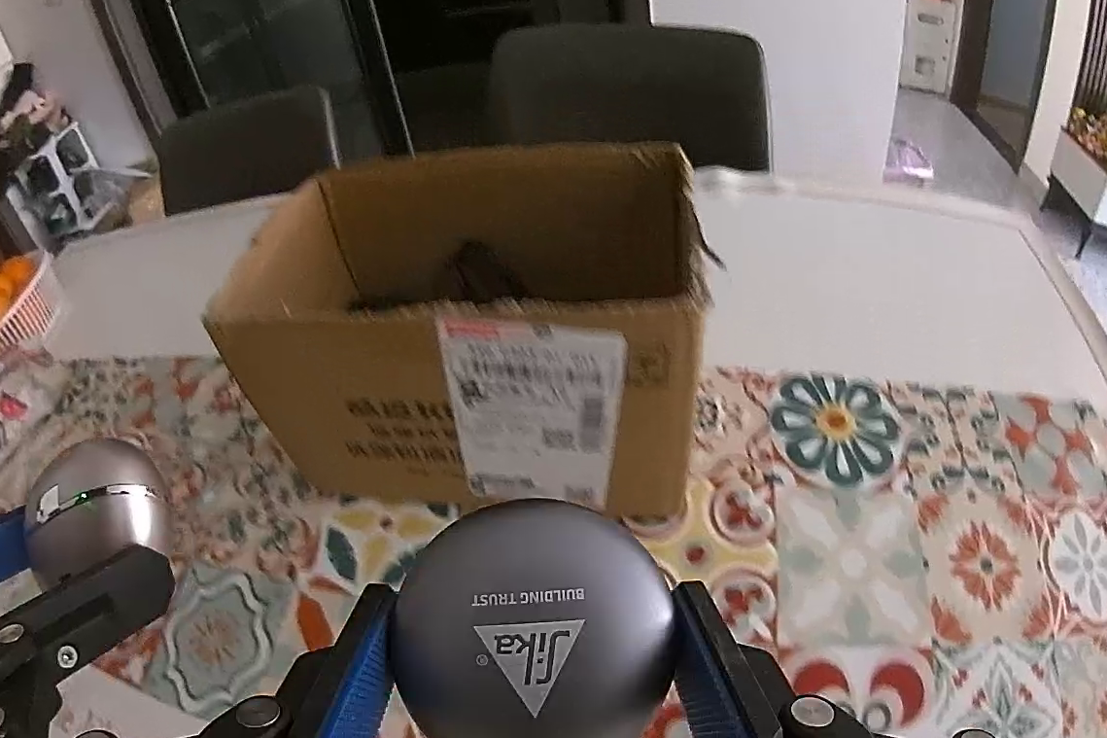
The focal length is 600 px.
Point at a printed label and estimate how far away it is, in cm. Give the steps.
Position in the image: (533, 394)
Edge pixels: (450, 403), (618, 421)
Apparent size = √((618 - 450)² + (421 - 403)²) = 169 px
Actual size ≈ 7.7 cm
Distance = focal length × actual size / apparent size = 600 × 7.7 / 169 = 27.3 cm
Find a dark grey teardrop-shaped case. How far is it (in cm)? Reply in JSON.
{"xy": [533, 631], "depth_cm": 9.9}
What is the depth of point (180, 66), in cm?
137.9
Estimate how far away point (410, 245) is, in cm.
37.8
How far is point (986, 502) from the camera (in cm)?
30.1
